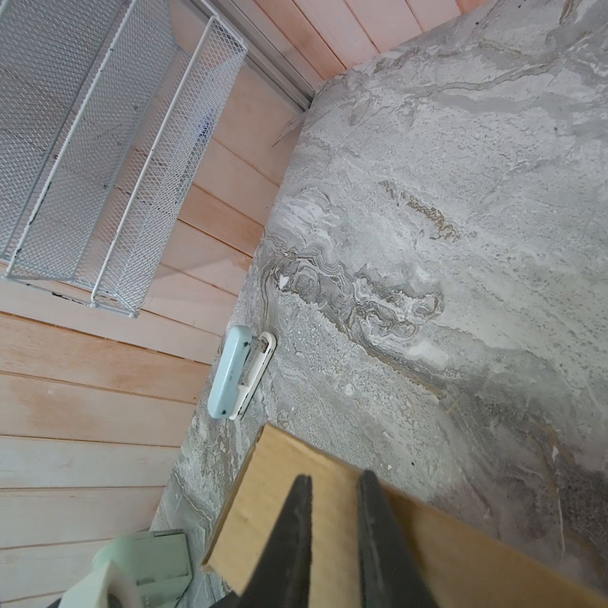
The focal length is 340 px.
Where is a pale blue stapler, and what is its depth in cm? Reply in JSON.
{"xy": [248, 351], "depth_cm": 38.9}
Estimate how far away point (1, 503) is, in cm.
44.1
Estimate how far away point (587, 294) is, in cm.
20.5
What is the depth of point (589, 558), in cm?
16.9
